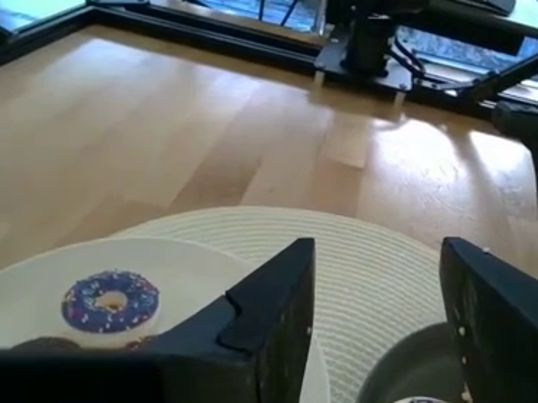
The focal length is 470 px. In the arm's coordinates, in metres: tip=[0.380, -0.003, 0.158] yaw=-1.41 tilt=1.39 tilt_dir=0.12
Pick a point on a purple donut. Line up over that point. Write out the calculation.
Purple donut: at (111, 302)
Spot straight below the gripper: below the picture
Offset right in the picture ≈ -0.105 m
Offset up in the picture ≈ 0.099 m
Picture right, in the arm's axes = (cos(yaw), sin(yaw)) = (cos(-1.41), sin(-1.41)) = (0.160, -0.987)
Picture up, in the arm's axes = (-sin(yaw), cos(yaw)) = (0.987, 0.160)
Move = offset right · picture right + offset up · picture up = -0.105 · (0.160, -0.987) + 0.099 · (0.987, 0.160) = (0.081, 0.119) m
Target = tip + move = (0.380, -0.003) + (0.081, 0.119) = (0.461, 0.116) m
Distance to move = √(0.081² + 0.119²) = 0.144 m
Lined up before moving (within 0.02 m)? 0.144 ≥ 0.02, so no
